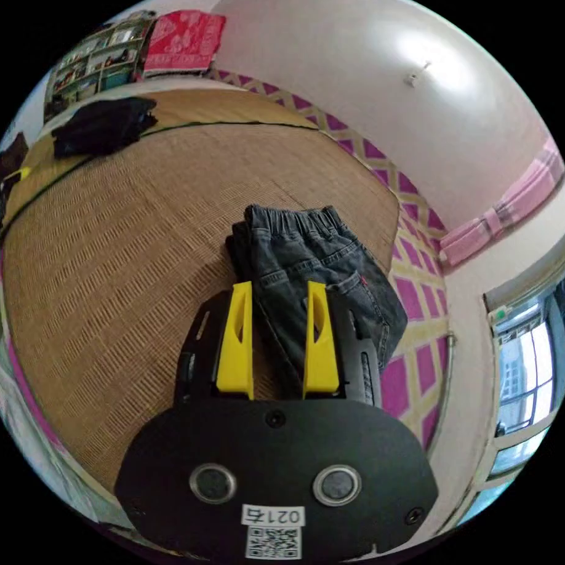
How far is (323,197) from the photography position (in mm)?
520

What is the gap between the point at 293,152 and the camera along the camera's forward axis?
23.60 inches

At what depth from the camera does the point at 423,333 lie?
0.484 m

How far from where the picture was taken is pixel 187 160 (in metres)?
0.340

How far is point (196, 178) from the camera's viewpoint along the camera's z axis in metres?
0.328

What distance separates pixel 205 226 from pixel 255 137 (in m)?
0.529

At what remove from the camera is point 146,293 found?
0.664 ft

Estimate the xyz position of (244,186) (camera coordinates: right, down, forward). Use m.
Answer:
(-0.093, -0.234, 0.381)

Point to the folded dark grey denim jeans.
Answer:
(315, 261)

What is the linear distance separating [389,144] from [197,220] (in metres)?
1.463

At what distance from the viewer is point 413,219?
1.052 meters

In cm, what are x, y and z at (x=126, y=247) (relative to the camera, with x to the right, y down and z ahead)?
(-25.3, -5.7, 20.9)

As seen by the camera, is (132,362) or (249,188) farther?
(249,188)

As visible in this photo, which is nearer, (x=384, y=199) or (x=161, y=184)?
(x=161, y=184)

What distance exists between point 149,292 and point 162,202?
186 mm

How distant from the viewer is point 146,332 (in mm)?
184

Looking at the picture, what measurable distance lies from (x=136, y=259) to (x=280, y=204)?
338 millimetres

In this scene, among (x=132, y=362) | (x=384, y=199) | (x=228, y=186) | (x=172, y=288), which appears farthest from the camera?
(x=384, y=199)
